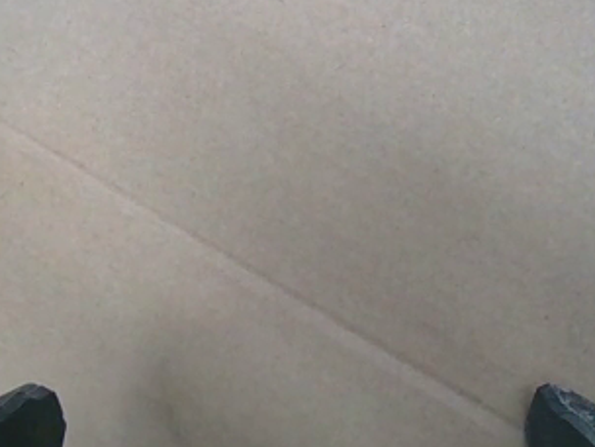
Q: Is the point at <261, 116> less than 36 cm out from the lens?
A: Yep.
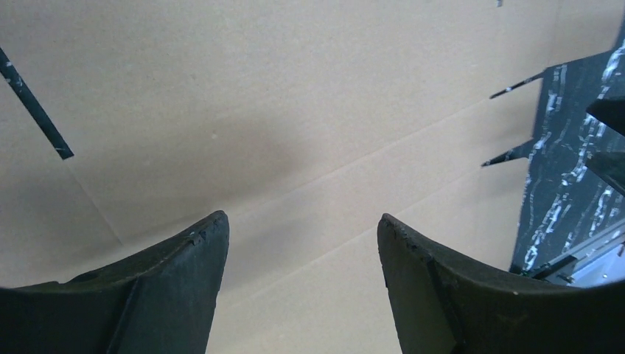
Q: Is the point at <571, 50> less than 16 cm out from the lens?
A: Nope.
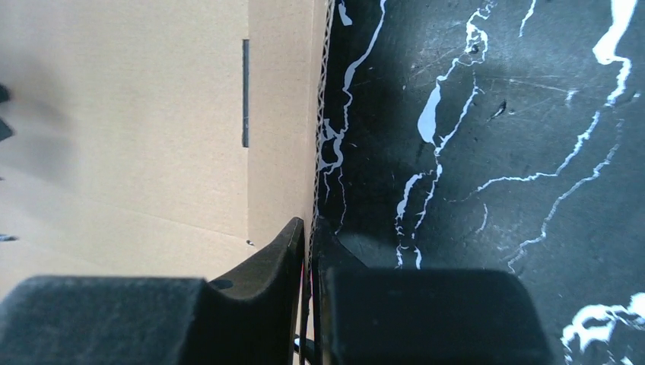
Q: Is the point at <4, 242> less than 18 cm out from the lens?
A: Nope.
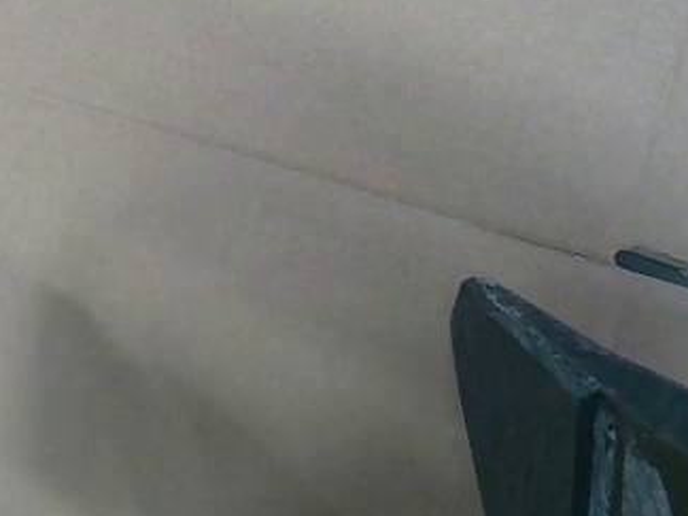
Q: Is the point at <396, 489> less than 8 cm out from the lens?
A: Nope.
